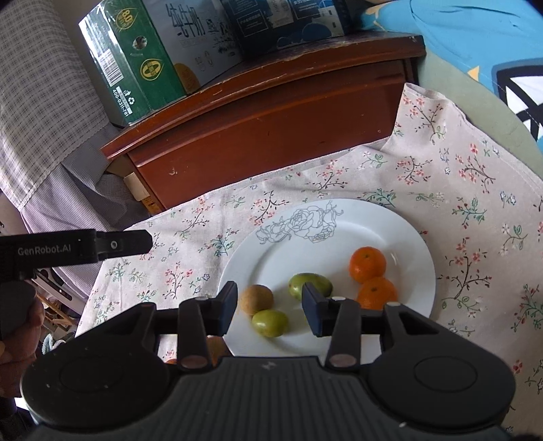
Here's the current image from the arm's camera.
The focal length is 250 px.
(1) For the plate near (339,231) and pixel (395,265), whose distance to the camera is larger?
Solution: The plate near (339,231).
(2) How far from the kiwi near (257,299) is the plate near (339,231) in meters?
Solution: 0.116 metres.
(3) I want to know how far pixel (435,118) is from the camera. In meters, please.
Solution: 0.237 metres.
(4) What's the distance between pixel (435,118) and pixel (378,342) in meters?
Solution: 0.263 metres.
(5) The kiwi near (257,299) or pixel (129,203), which one's closer?
Solution: The kiwi near (257,299).
(6) Report the point-to-point distance between pixel (129,203) and pixel (431,382). In meters, please.
Solution: 0.671 metres.
